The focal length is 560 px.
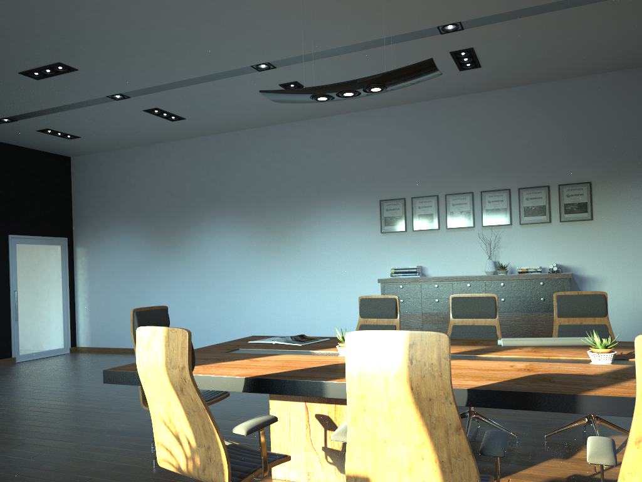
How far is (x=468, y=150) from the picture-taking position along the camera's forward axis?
7616 millimetres

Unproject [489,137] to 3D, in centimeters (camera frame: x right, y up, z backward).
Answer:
(228, 174, -750)

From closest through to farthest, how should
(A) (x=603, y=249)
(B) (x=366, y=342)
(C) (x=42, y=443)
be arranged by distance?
(B) (x=366, y=342), (C) (x=42, y=443), (A) (x=603, y=249)

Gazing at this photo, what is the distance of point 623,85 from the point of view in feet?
22.5

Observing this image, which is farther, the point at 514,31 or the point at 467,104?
the point at 467,104

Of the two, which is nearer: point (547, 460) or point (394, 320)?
point (547, 460)

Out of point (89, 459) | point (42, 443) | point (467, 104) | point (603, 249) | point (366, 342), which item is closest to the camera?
point (366, 342)

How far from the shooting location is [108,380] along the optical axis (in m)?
3.38

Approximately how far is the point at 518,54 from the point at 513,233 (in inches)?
90.0

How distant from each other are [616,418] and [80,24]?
19.5 ft

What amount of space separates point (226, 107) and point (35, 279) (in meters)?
4.89

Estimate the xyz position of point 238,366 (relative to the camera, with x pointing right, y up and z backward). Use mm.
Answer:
(-499, -602, -3363)

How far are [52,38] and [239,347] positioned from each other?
144 inches

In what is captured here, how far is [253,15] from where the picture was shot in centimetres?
508

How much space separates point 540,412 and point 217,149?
6.50 m

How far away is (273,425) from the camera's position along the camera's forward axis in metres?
3.65

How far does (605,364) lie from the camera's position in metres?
2.98

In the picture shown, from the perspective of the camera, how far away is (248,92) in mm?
7221

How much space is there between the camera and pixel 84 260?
1048 cm

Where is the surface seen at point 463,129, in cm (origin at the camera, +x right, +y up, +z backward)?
(196, 188, -764)

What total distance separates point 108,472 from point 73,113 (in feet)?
18.7

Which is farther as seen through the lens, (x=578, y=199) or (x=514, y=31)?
(x=578, y=199)

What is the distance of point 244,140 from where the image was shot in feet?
29.7
